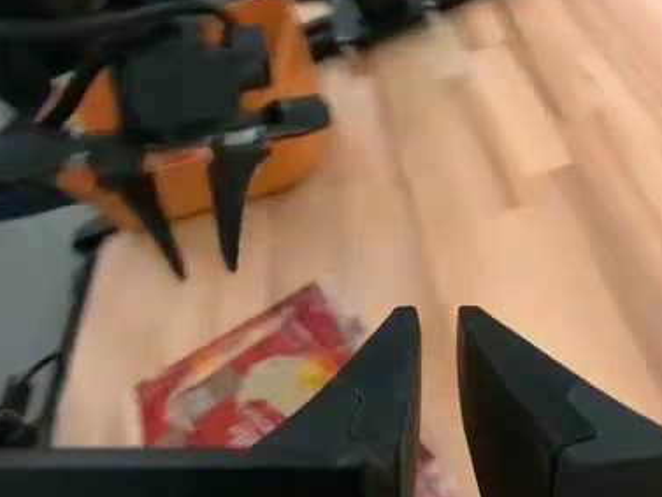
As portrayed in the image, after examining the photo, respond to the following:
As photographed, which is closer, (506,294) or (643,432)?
(643,432)

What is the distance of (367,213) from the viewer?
500 millimetres

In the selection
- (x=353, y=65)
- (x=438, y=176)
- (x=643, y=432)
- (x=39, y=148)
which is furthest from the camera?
(x=353, y=65)

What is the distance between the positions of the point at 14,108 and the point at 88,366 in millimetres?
1352

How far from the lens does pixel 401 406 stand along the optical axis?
0.067 m

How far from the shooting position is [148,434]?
422mm

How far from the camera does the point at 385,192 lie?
507 mm

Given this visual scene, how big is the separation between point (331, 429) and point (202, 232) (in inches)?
20.98

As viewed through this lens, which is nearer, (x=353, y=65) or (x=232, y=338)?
(x=232, y=338)

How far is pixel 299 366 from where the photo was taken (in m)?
0.398

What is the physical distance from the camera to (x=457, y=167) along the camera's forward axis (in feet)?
1.607

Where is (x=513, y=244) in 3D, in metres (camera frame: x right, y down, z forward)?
(0.138, -0.003, 0.415)

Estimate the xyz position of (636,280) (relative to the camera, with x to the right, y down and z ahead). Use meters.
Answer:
(0.203, 0.021, 0.358)

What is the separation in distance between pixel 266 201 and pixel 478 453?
1.621 feet

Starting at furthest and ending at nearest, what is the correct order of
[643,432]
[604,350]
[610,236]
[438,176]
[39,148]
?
[438,176]
[610,236]
[604,350]
[39,148]
[643,432]

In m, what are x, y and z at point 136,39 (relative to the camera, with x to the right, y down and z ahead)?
(-0.102, -0.110, 0.306)

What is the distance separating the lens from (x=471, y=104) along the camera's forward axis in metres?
0.536

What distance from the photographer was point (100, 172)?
30.9 centimetres

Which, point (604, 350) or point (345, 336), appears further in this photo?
point (345, 336)

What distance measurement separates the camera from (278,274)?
0.497 meters

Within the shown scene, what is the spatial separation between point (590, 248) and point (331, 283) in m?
0.202

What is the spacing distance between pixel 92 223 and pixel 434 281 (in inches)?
16.29

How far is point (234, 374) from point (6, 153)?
204 millimetres
